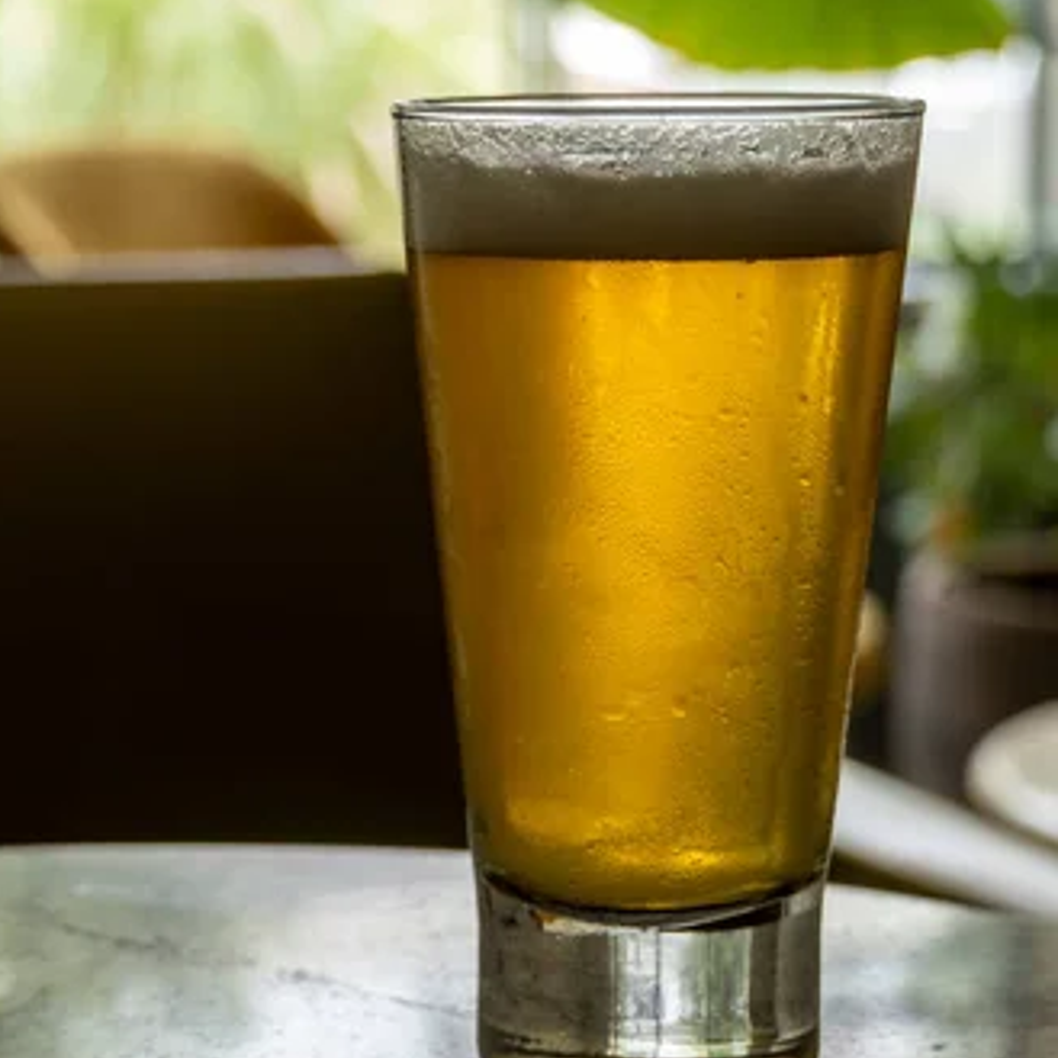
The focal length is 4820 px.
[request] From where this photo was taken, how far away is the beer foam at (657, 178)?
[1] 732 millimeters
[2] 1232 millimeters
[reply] 1
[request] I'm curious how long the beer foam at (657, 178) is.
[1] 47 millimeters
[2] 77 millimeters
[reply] 2
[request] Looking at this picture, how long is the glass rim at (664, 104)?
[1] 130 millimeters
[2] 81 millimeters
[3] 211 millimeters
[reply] 2
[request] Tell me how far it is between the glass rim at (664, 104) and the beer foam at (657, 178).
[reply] 17 millimeters
